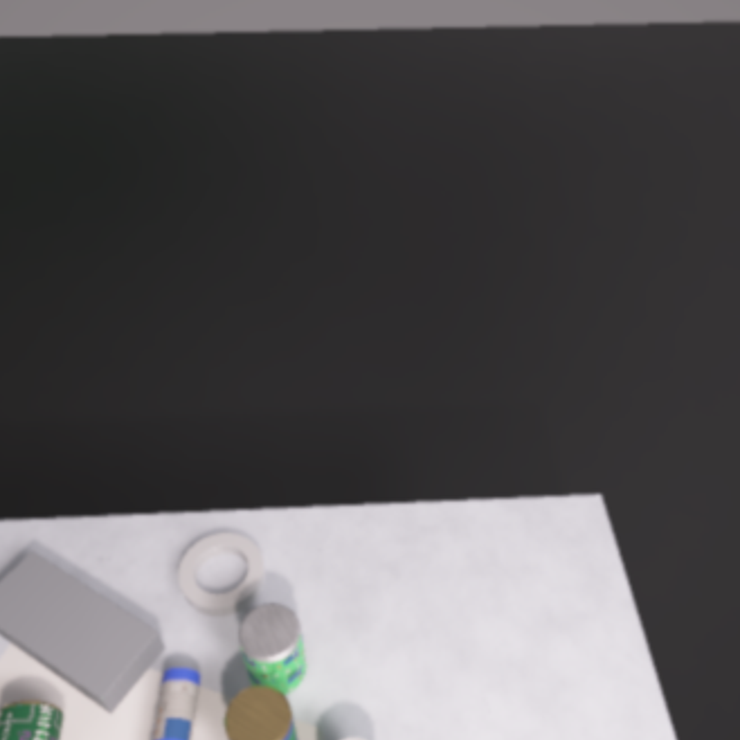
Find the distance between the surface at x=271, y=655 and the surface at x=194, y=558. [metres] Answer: 0.237 m
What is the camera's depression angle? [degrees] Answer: 45°
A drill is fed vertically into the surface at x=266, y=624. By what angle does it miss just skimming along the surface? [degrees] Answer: 90°
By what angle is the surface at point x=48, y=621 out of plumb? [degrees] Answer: 90°
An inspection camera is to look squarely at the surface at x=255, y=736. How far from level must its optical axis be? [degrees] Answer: 88°
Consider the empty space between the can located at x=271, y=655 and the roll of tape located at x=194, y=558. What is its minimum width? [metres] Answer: 0.062 m
